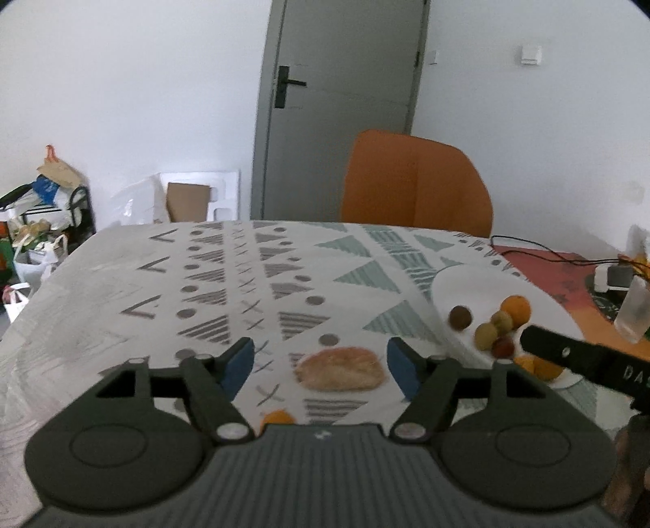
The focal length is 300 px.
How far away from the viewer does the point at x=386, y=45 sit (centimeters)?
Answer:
Maybe 132.2 centimeters.
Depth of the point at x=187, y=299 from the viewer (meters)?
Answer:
It's roughly 0.285 meters from the lens.
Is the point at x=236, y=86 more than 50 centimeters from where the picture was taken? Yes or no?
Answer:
Yes.
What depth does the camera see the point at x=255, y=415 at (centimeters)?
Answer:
It's about 19.4 centimeters away.
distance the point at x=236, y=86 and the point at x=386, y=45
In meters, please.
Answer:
The distance is about 0.864 meters.
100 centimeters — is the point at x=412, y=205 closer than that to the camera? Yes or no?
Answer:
Yes.
